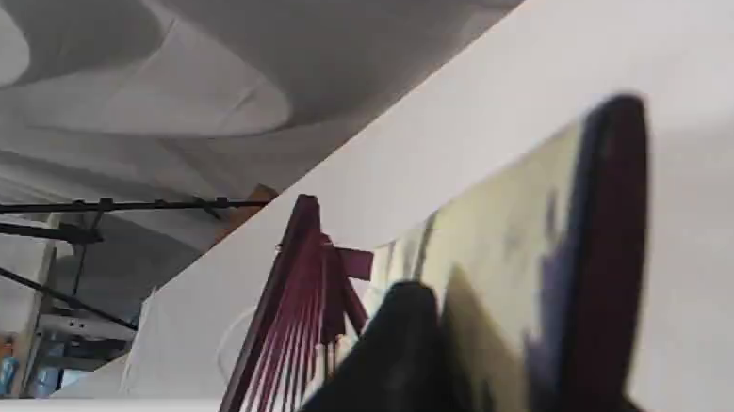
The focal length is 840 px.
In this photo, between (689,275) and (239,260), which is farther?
(239,260)

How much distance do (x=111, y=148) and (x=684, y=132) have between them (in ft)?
3.514

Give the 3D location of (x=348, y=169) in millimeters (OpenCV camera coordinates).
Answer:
(-15, -30, 694)

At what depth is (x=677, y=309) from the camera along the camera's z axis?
0.349m

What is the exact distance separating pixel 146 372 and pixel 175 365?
108 mm

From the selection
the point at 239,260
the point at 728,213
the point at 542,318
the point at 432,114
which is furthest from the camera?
the point at 239,260

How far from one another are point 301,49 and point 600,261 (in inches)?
35.66

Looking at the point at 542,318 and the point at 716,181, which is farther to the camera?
the point at 716,181

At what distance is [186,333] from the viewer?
37.62 inches

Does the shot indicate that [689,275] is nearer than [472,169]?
Yes

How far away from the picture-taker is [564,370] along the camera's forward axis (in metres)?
0.074

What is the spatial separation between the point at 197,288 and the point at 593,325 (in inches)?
36.33

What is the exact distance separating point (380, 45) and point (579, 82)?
0.493m

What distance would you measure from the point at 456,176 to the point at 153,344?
631 mm

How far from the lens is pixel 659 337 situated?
0.355 metres

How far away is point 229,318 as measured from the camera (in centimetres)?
84.6

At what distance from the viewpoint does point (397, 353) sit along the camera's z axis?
0.095m

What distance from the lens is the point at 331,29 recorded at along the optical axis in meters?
0.910

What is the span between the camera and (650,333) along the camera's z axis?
0.360 metres

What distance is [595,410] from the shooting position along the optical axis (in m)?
0.077

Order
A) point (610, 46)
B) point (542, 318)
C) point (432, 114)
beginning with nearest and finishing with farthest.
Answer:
point (542, 318)
point (610, 46)
point (432, 114)

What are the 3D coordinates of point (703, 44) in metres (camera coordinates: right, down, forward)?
(0.156, -0.075, 0.376)

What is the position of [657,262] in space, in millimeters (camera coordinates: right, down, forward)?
(129, 26, 366)
